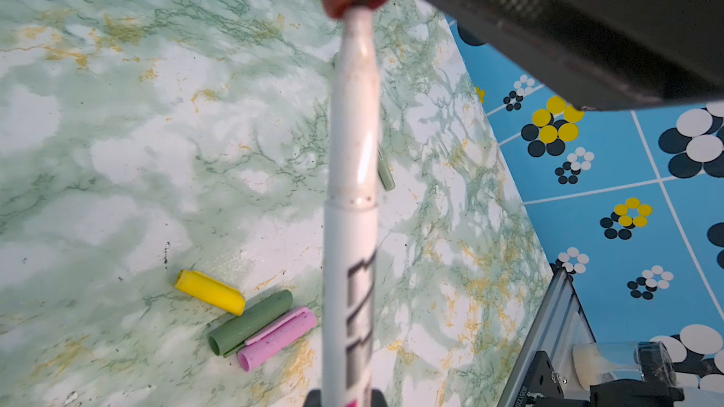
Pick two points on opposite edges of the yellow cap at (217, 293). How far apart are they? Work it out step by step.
Real size ≈ 4.2 cm
Opposite edges: (178, 276), (245, 306)
Apparent size = √((245 − 178)² + (306 − 276)²) = 73 px
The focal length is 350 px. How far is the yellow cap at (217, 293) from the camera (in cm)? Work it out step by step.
Depth = focal length × real size ÷ apparent size = 350 × 4.2 ÷ 73 = 20.1 cm
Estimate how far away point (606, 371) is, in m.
0.51
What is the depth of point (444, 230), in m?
0.41
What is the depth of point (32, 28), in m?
0.19
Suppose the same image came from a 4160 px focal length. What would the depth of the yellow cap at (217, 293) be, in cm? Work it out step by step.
Depth = focal length × real size ÷ apparent size = 4160 × 4.2 ÷ 73 = 239.3 cm
